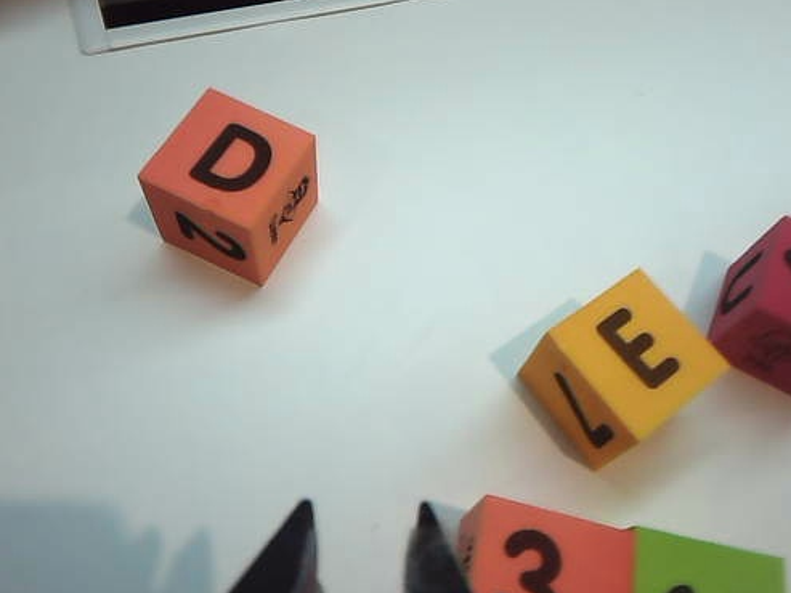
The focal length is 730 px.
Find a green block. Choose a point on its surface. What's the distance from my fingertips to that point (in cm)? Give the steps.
Where the fingertips would meet: pixel (364, 530), depth ≈ 9.5 cm
Green block: pixel (690, 580), depth ≈ 23.3 cm
Ahead = object depth - fingertip depth = 23.3 - 9.5 = 13.8 cm
Right of the fingertips ≈ 9.0 cm
Down from the fingertips ≈ 7.1 cm
Distance = sqrt(ahead^2 + right^2 + down^2) = sqrt(13.8^2 + 9.0^2 + 7.1^2) = 17.9 cm
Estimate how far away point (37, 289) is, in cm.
30.6
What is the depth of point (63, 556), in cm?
26.0
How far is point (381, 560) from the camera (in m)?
0.27
